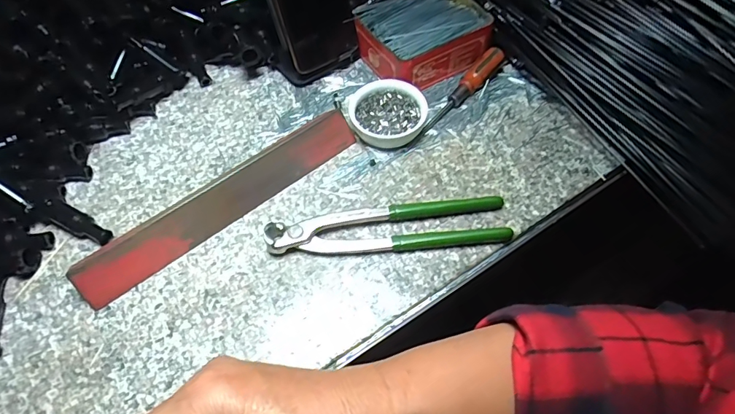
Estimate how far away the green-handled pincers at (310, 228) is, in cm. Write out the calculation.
Endpoints: (263, 230), (500, 208)
Real span ≈ 19.9 cm
Span in pixels = √((500 - 263)² + (230 - 208)²) = 238 px
Focal length ≈ 460 px
Distance from the camera = focal length × real span / span in pixels = 460 × 19.9 / 238 = 38.5 cm
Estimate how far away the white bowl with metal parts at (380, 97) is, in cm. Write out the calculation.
Endpoints: (342, 110), (428, 110)
Real span ≈ 8.2 cm
Span in pixels = 428 - 342 = 86 px
Distance from the camera = focal length × real span / span in pixels = 460 × 8.2 / 86 = 43.9 cm
